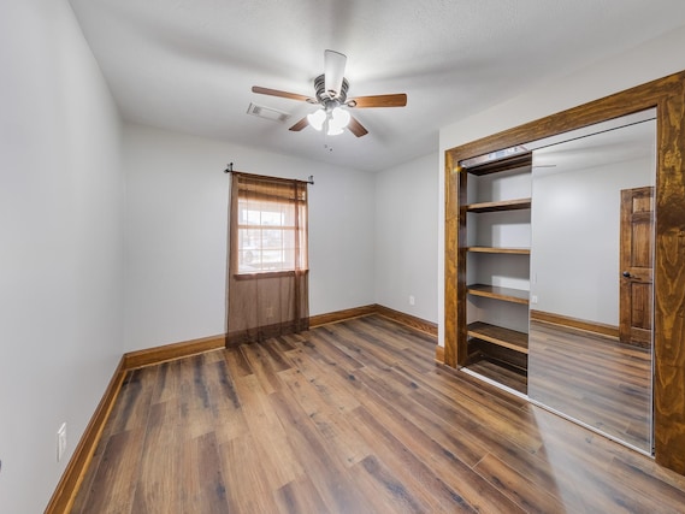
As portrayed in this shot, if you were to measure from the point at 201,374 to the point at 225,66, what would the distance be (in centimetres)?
268

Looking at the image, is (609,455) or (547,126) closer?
(609,455)

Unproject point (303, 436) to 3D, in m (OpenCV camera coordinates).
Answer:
(-0.25, 1.22, 1.82)

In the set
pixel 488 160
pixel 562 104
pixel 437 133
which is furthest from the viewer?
pixel 437 133

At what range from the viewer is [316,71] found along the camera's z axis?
1.91 meters

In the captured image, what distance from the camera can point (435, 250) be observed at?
12.0 ft

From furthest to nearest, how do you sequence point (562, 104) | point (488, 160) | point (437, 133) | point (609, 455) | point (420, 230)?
point (420, 230) > point (437, 133) > point (488, 160) > point (562, 104) > point (609, 455)

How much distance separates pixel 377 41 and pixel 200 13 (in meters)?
0.99

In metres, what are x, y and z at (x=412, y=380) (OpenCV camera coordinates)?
(0.67, 1.16, 2.47)

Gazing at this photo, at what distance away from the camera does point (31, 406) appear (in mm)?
1105

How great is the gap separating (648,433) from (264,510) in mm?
2326

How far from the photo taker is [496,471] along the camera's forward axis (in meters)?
1.49

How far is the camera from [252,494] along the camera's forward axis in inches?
56.0

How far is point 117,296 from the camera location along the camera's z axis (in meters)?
2.57

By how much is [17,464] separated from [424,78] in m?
2.90

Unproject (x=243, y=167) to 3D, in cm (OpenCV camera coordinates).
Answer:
(-123, -113, 345)

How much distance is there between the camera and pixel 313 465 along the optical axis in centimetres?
159

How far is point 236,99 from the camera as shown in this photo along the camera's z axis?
230 cm

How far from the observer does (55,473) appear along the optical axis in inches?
52.2

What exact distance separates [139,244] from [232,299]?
112 centimetres

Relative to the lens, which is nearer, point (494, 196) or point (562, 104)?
point (562, 104)

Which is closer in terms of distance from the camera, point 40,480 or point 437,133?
point 40,480

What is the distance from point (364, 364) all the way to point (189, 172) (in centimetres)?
292
